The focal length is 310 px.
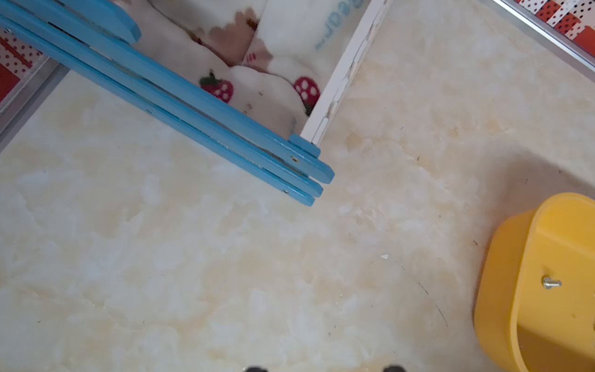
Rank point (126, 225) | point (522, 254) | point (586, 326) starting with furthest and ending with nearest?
point (586, 326) → point (126, 225) → point (522, 254)

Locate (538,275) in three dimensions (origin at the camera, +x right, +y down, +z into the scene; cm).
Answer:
(24.9, 8.6, 29.9)

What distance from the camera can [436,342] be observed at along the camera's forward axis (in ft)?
0.91

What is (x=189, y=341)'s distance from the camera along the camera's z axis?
10.02 inches

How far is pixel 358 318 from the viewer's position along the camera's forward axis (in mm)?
274

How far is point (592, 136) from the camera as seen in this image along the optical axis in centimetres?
35.3

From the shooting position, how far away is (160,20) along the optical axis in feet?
0.88

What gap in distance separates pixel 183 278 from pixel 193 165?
0.304 ft

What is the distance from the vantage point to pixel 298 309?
270mm

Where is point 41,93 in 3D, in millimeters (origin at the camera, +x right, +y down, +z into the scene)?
(-224, -75, 299)

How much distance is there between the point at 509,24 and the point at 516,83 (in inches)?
2.88

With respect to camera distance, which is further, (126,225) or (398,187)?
(398,187)

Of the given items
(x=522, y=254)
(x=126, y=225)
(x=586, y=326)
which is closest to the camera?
(x=522, y=254)

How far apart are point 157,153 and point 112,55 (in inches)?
3.57

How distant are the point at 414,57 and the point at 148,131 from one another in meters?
0.28

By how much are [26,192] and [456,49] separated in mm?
435

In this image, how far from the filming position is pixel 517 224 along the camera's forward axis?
267 mm

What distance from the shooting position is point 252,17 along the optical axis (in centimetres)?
27.7

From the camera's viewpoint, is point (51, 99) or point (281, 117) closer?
point (281, 117)

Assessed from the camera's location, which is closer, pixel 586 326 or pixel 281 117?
pixel 281 117

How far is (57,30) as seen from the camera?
0.24 m

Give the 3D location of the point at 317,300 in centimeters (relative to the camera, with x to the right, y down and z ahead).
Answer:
(1.9, 9.6, 27.3)

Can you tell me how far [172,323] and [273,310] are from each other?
8.2 cm
